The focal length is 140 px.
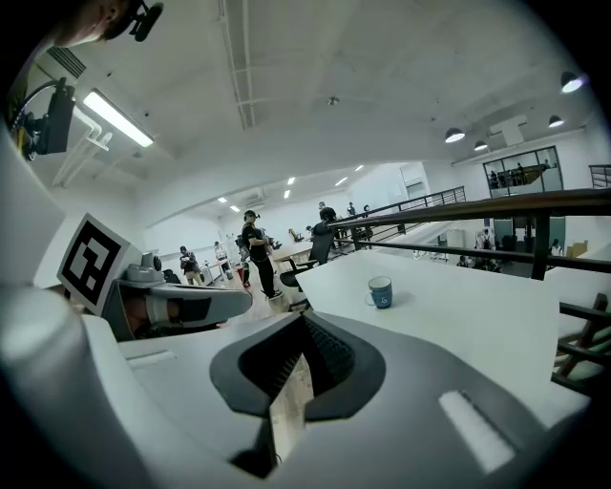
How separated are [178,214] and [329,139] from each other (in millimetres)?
3650

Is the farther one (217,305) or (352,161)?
(352,161)

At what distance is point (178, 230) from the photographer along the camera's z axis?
3532 millimetres

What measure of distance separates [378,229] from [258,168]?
349.4 centimetres

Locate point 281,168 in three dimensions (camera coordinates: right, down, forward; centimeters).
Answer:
(-46.3, -148.9, 268.4)

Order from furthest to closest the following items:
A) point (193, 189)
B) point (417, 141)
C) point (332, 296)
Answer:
point (417, 141)
point (193, 189)
point (332, 296)

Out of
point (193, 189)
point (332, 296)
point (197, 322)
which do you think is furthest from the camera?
point (193, 189)

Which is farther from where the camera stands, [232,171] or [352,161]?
[352,161]

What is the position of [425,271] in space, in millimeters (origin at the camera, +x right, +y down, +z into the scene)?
(549, 131, 535)

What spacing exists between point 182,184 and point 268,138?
1995mm

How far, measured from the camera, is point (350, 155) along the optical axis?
2.945m

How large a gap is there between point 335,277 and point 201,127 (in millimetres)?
3643

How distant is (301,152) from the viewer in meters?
2.701

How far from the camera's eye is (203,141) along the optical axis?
225.2cm

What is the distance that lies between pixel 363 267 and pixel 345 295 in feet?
0.945

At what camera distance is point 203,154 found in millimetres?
2300

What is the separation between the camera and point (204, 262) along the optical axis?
456.4 cm

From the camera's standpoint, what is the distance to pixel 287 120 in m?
2.508

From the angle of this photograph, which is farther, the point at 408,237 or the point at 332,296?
the point at 408,237

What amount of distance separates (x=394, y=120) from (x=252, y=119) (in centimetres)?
360.3

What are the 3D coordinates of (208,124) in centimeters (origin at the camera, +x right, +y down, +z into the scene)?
(-194.2, -240.3, 211.1)

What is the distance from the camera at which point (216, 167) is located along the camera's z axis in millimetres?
2399

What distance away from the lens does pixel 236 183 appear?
2532mm
